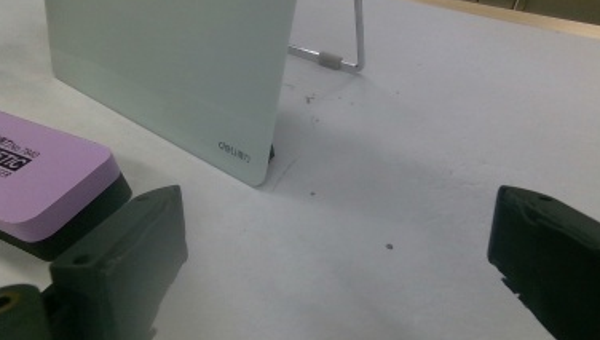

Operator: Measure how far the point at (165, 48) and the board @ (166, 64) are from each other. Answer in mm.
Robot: Approx. 8 millimeters
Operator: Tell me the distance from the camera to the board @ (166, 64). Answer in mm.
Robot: Approx. 192 millimeters
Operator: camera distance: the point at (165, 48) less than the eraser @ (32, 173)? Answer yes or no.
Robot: No
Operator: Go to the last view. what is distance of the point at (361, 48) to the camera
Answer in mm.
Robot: Approx. 248 millimeters
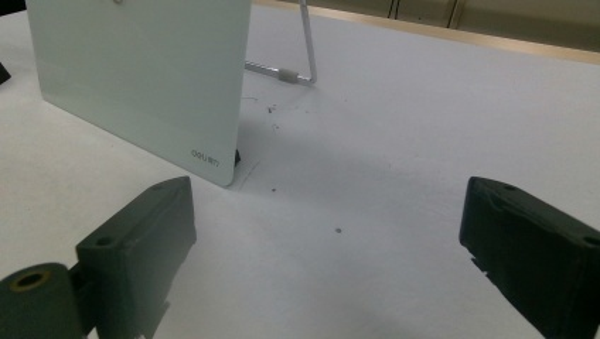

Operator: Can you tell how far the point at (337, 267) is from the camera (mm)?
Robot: Approx. 145 millimeters
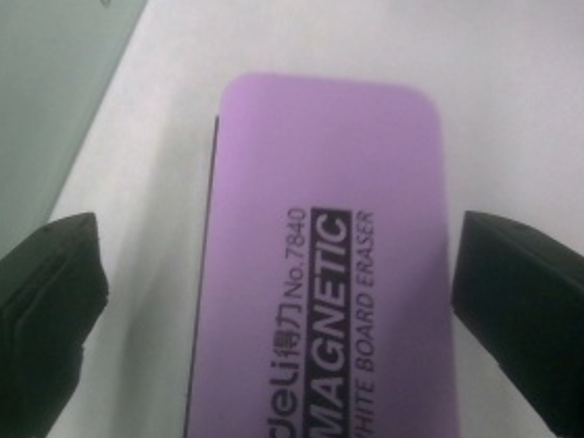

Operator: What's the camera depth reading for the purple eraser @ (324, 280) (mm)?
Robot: Approx. 92 millimeters
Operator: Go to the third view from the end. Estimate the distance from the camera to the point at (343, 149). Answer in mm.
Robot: Approx. 201 millimeters
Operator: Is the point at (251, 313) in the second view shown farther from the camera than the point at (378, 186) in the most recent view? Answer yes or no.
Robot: Yes
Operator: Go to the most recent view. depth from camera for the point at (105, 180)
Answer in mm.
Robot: Approx. 118 millimeters
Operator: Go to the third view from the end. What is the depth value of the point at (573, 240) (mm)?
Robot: Approx. 69 millimeters
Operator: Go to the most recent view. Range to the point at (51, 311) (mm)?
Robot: Approx. 69 millimeters
